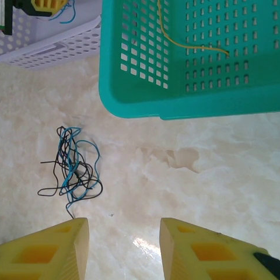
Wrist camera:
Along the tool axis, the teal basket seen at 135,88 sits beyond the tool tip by 16.0 centimetres.
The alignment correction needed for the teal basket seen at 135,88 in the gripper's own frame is 1.2 centimetres right and 2.2 centimetres up.
